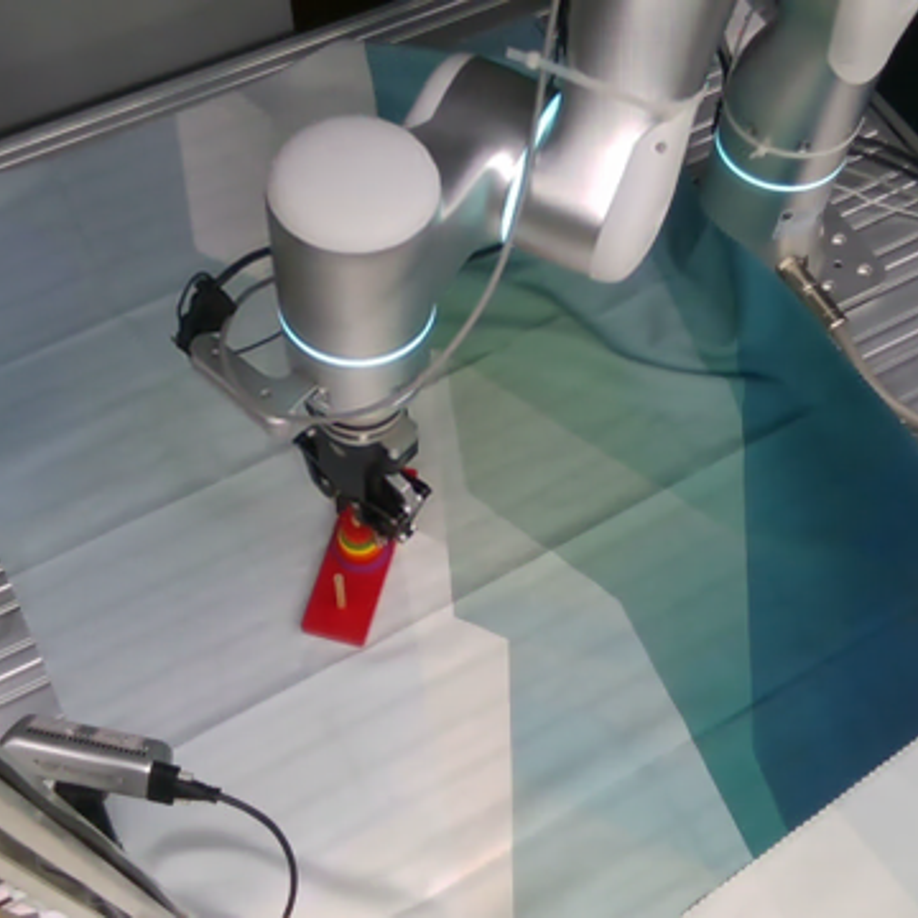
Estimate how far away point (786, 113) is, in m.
1.010
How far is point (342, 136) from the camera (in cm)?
60.8
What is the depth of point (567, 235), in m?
0.710
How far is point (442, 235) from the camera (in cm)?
67.5
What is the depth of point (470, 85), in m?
0.703
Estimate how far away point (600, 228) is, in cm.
69.8
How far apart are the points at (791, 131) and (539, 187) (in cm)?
41.9
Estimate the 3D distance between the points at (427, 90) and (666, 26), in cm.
14.4
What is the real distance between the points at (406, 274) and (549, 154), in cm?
11.5
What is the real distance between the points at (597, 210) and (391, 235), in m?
0.136
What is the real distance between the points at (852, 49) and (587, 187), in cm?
37.2
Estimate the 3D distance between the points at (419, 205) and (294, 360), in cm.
17.7
